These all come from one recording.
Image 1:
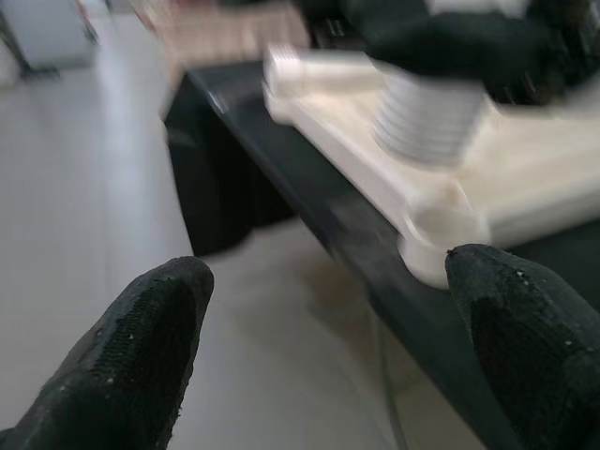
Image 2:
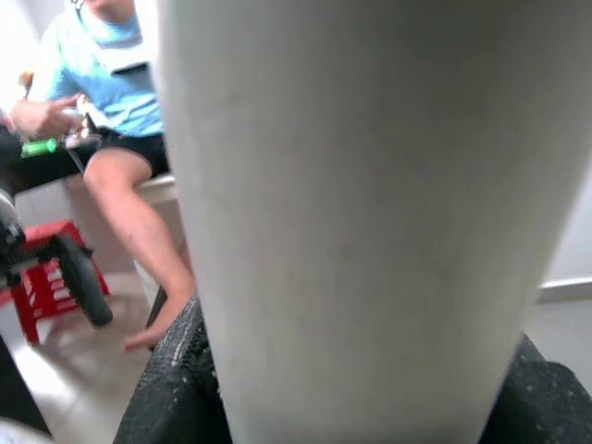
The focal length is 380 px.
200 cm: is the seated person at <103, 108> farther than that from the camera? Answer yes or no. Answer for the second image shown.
No
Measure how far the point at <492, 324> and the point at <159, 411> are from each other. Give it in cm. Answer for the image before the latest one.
6.8 cm
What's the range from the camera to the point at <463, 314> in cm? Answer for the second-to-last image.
9.3 cm
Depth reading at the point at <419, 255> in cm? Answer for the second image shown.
5.2 cm
